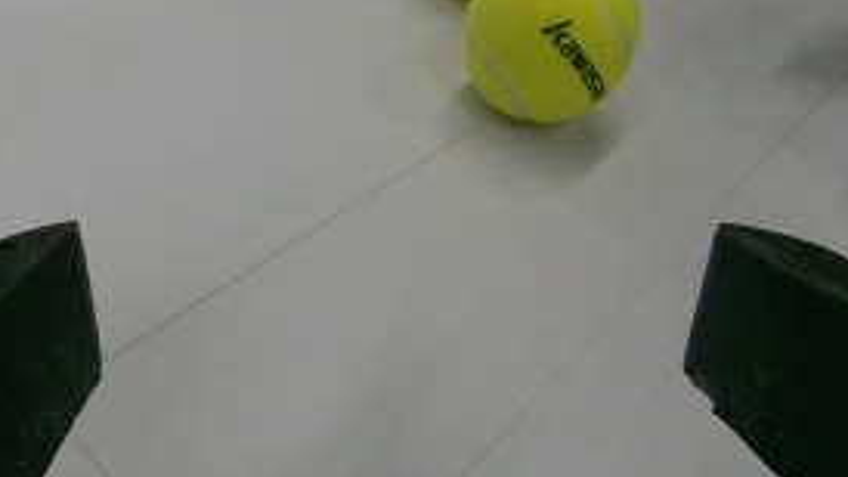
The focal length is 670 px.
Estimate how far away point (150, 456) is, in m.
0.168
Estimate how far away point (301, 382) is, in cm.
18.8
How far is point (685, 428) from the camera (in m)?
0.193
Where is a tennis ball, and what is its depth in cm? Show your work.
Pixel: (552, 26)
Endpoints: (468, 32), (639, 32)
Apparent size = 639 - 468 = 171 px
True size: about 6.2 cm
Depth = focal length * true size / apparent size = 670 * 6.2 / 171 = 24.3 cm
